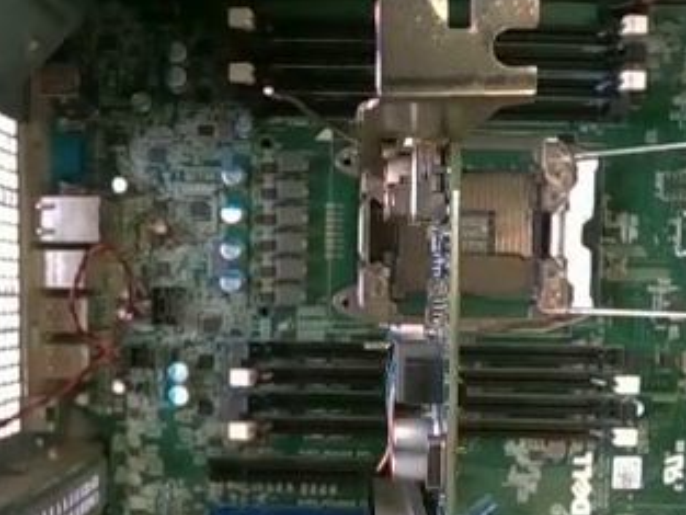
Tell which is farther away: pixel (218, 356) or the gpu at (432, 459). Format: JSON
Answer:
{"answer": "pixel (218, 356)"}
Estimate depth: pixel (261, 93). (in centimetres) A rough figure will do. Format: JSON
Answer:
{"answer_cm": 35}
Estimate, in the real 3D scene, the distance from the gpu at (432, 459) to pixel (104, 253). (in centimetres) A rough figure will do. Format: JSON
Answer:
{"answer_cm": 22}
Find the distance between pixel (509, 478) and pixel (399, 239). (in centimetres) A rough figure will do. Format: JSON
Answer:
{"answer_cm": 10}
What is the direct line distance between pixel (167, 172) and pixel (261, 93), in centimetres? A rough figure will do. Format: JSON
Answer:
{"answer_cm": 5}
camera to pixel (399, 239) distance pls
(in centimetres) A rough figure will do. Format: JSON
Answer:
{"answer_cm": 34}
Give the depth of pixel (104, 253) relative to the camera. (in centimetres) A rough figure will do. Format: JSON
Answer:
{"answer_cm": 34}
Tell me the distance from the viewpoint to pixel (509, 478). (in centimetres) A rough figure will do. Format: JSON
Answer:
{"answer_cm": 34}
